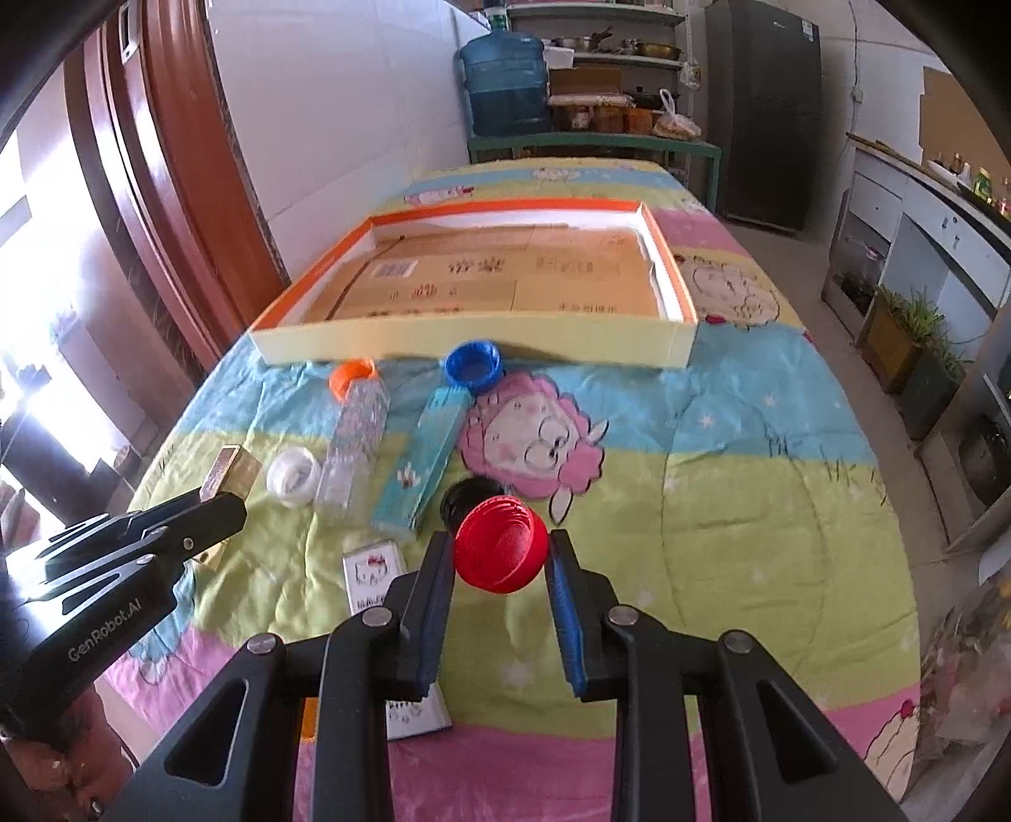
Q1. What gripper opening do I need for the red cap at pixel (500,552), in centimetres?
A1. about 2.6 cm

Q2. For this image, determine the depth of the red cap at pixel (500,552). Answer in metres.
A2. about 0.107 m

